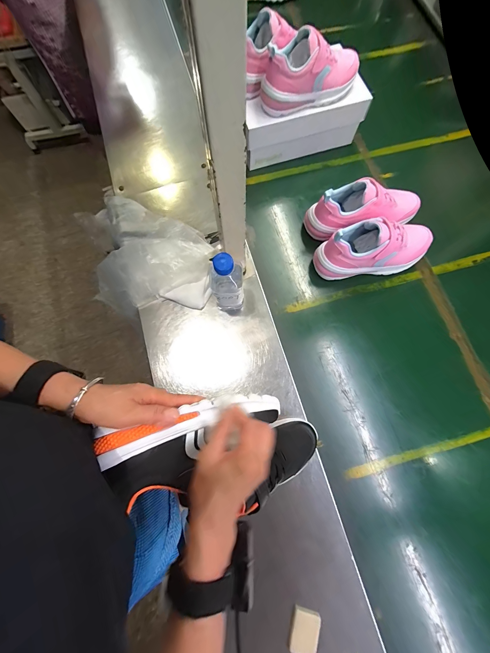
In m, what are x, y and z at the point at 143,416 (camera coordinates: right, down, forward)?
(-0.110, 0.097, 0.280)

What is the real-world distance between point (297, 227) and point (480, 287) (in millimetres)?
437

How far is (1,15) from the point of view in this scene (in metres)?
0.955

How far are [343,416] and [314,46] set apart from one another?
695 millimetres

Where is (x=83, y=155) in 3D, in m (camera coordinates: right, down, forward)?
(-0.820, -0.864, 1.312)

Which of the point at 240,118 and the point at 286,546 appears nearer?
the point at 240,118

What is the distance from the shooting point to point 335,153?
672 millimetres

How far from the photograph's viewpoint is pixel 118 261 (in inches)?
21.31

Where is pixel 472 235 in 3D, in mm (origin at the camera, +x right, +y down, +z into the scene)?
(736, -296, 838)

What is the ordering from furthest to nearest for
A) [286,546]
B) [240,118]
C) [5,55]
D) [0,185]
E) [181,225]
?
[0,185] → [5,55] → [181,225] → [286,546] → [240,118]

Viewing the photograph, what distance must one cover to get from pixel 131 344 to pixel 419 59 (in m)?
1.426

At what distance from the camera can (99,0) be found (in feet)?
2.800

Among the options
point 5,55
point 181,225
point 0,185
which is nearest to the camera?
point 181,225

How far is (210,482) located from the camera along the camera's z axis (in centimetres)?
24.9

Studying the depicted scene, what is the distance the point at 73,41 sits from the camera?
85.3 cm

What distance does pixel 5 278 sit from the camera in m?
1.267

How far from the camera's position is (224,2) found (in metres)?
0.174

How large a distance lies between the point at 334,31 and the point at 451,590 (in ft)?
4.519

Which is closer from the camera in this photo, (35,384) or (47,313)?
(35,384)

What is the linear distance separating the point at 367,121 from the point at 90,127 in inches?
42.84

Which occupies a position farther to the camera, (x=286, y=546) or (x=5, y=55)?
(x=5, y=55)

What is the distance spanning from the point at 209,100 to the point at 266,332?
1.232ft

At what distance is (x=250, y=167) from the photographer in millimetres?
640
